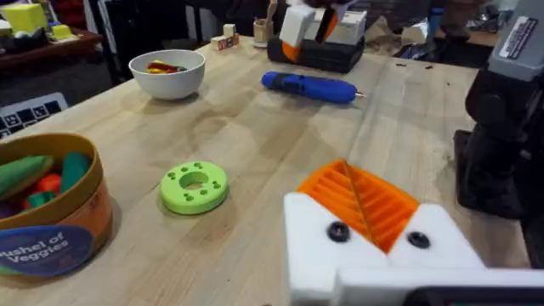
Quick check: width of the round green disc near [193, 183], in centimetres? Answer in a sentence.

A gripper closing on the round green disc near [193, 183] needs an opening of about 8 centimetres.

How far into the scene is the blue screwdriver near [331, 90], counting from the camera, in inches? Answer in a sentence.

Looking through the camera, the blue screwdriver near [331, 90] is about 24 inches away.

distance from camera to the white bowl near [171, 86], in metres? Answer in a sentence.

The distance from the camera to the white bowl near [171, 86] is 0.59 metres.

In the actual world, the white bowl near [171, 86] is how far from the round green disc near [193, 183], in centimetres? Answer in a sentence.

The vector from the white bowl near [171, 86] to the round green disc near [193, 183] has a length of 25 centimetres.

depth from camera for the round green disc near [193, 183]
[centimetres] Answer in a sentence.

In this image, the depth of the round green disc near [193, 183] is roughly 43 centimetres.

